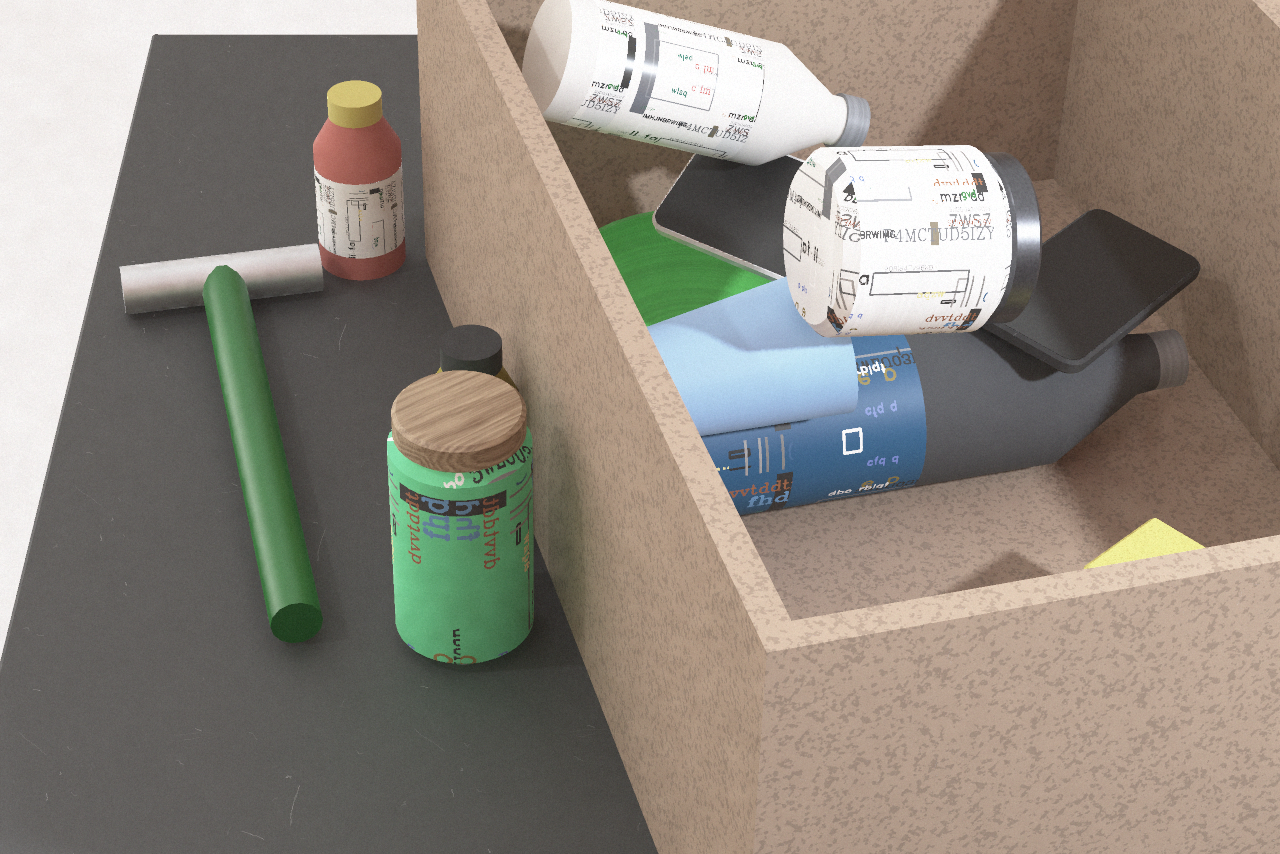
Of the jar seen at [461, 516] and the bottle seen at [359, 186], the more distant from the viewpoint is the bottle.
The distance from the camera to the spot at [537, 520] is 1.270 m.
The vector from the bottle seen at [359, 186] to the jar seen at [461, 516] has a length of 0.337 m.
